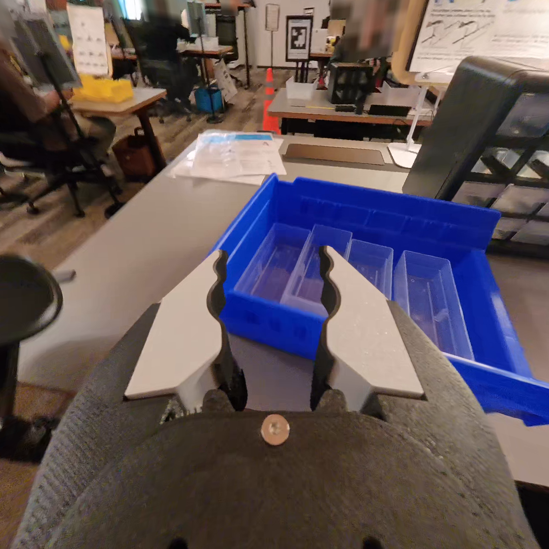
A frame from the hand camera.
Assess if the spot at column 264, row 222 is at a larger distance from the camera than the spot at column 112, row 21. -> Nope.
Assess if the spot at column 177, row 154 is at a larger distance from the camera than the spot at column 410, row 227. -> Yep.
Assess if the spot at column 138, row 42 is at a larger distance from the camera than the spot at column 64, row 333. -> Yep.
